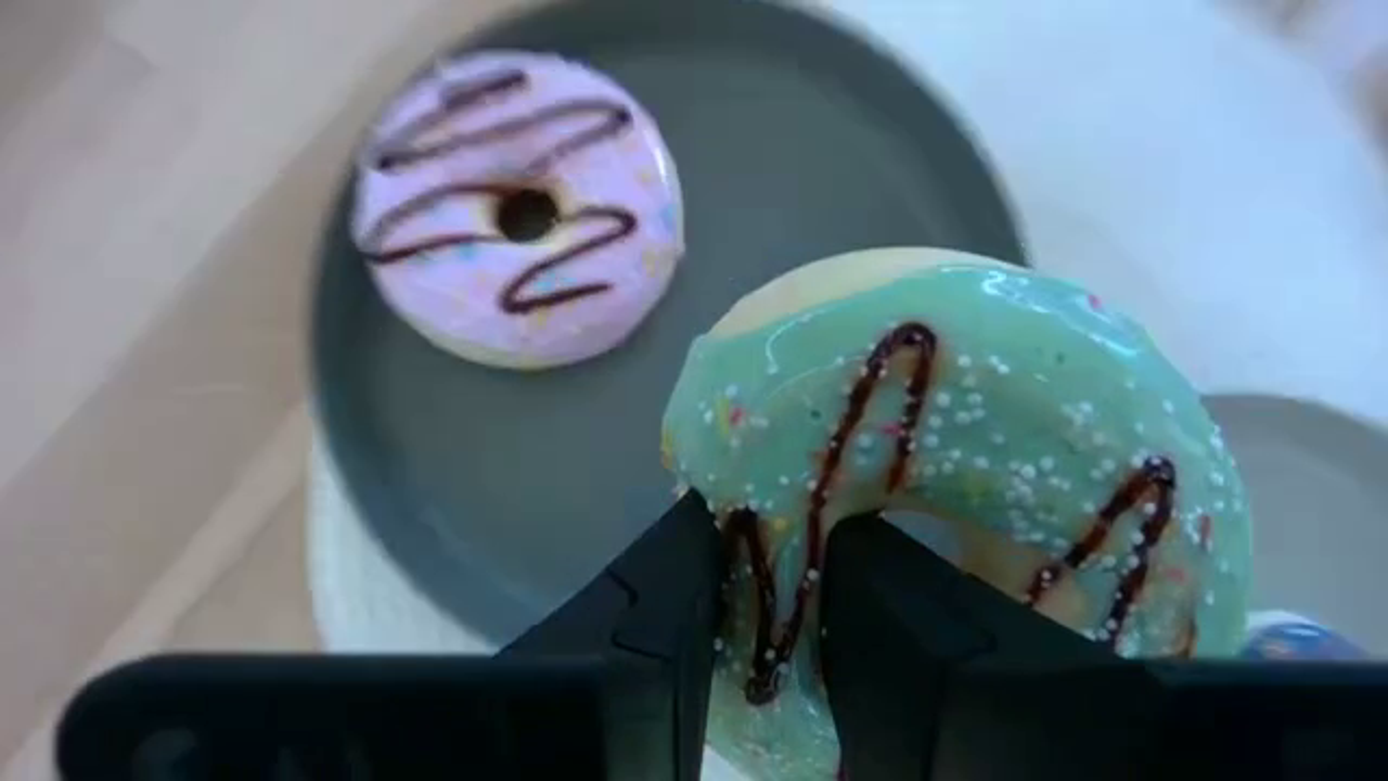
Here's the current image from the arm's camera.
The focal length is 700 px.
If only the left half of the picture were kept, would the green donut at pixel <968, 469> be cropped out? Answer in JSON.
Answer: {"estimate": "yes"}
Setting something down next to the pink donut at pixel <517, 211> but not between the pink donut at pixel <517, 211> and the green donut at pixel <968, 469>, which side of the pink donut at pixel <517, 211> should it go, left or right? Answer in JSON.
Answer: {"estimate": "left"}
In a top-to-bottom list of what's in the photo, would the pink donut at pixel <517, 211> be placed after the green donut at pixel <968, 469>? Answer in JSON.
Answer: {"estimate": "no"}
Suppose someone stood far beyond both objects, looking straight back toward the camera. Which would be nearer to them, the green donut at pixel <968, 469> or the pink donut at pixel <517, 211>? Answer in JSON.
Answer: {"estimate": "the pink donut"}
